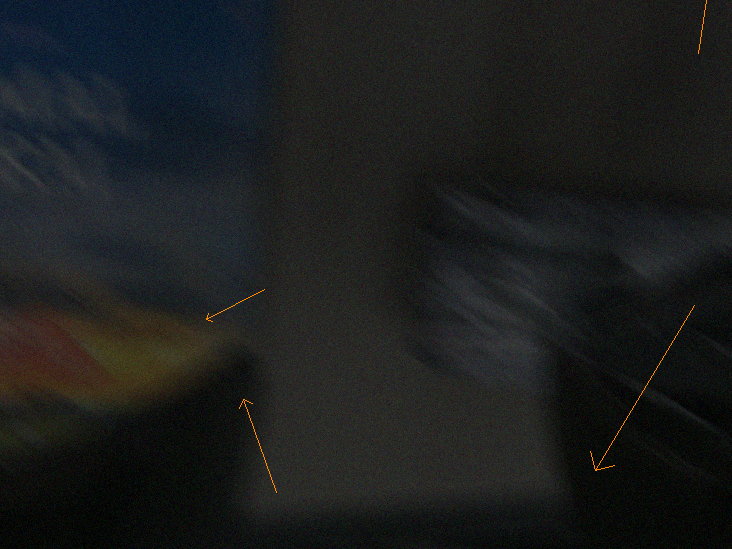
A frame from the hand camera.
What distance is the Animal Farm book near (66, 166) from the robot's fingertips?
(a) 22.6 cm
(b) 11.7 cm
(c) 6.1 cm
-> b
